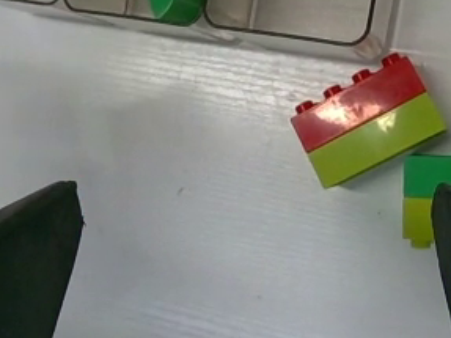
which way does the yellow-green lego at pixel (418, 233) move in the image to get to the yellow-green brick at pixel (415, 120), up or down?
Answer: up
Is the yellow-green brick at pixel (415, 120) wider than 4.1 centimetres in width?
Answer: no
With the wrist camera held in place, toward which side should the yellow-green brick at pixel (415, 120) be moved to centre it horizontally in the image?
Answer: left
